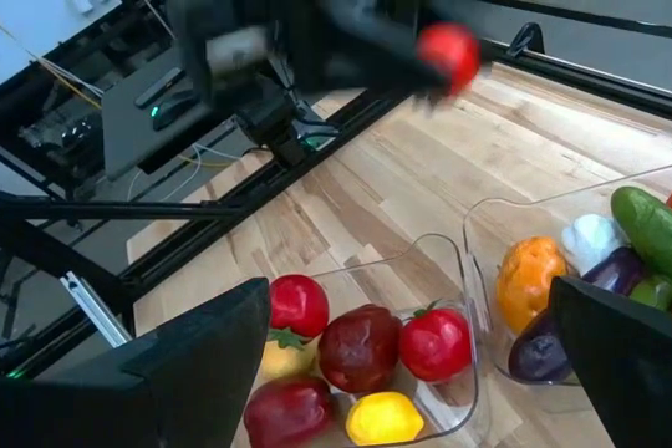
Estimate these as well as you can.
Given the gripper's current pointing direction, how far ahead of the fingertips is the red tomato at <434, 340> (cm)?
About 19.5 centimetres.
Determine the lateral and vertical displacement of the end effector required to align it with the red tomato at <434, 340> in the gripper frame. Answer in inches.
Right: 1.5 inches, down: 6.2 inches.
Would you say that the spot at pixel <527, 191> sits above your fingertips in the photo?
Yes.
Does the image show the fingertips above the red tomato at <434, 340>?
Yes.
